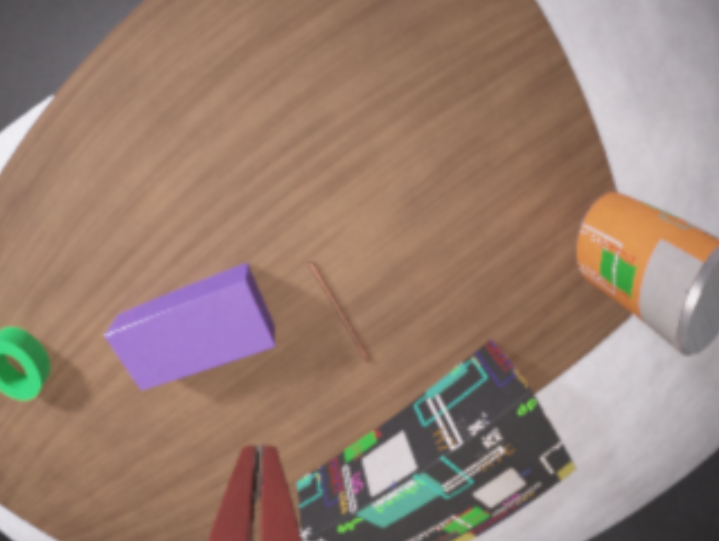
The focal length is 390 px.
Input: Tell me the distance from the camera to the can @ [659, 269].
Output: 18.6 cm
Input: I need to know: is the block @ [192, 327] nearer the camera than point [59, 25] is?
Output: yes
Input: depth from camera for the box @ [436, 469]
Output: 23.5 cm
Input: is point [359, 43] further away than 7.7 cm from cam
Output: yes
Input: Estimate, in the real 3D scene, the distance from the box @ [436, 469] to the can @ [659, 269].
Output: 19.1 cm
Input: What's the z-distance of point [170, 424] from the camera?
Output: 25.0 cm
